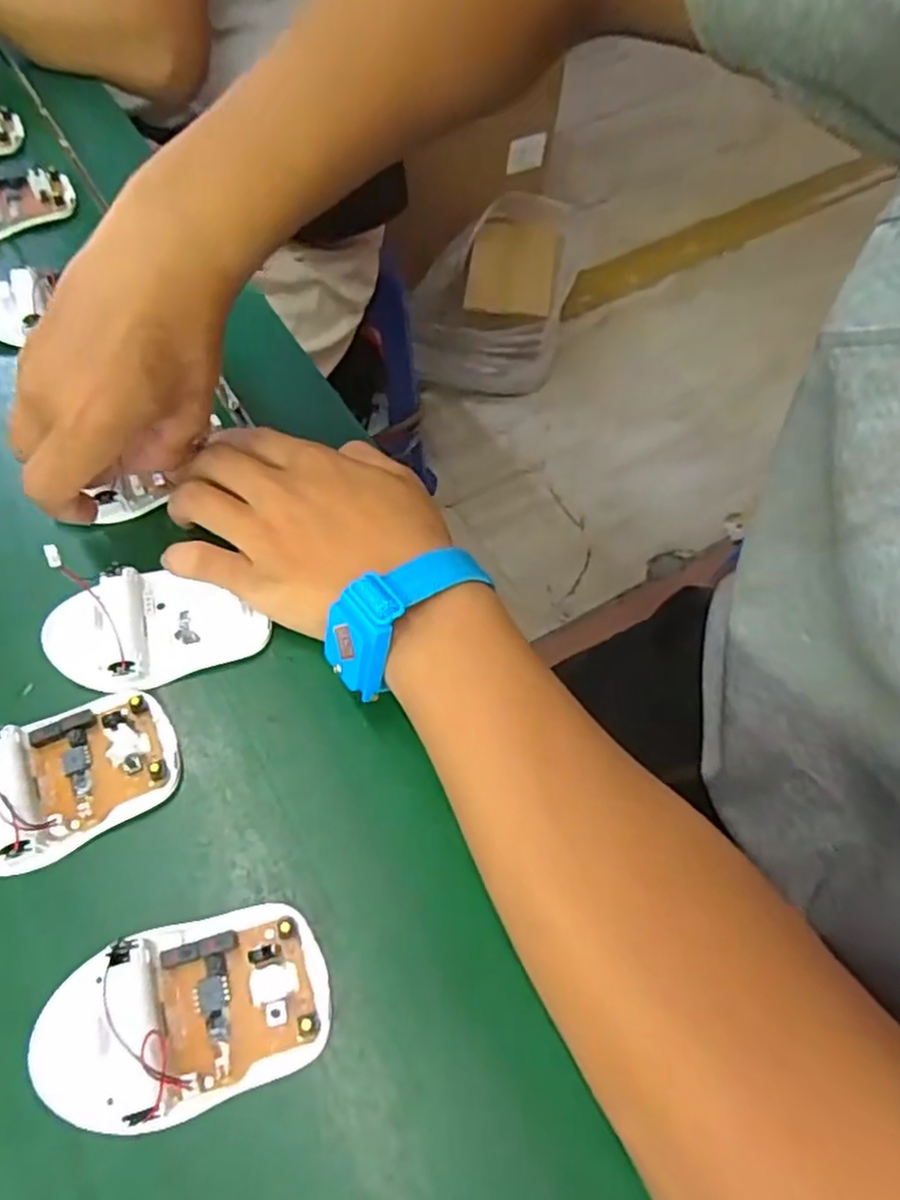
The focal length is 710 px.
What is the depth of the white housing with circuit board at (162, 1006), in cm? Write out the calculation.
Edge pixels: (31, 1086), (322, 954)
Physical span ~ 10.7 cm
Apparent span = sqrt((322 - 31)**2 + (1086 - 954)**2) = 320 px
Distance from the camera = focal length * physical span / apparent span = 710 * 10.7 / 320 = 23.7 cm
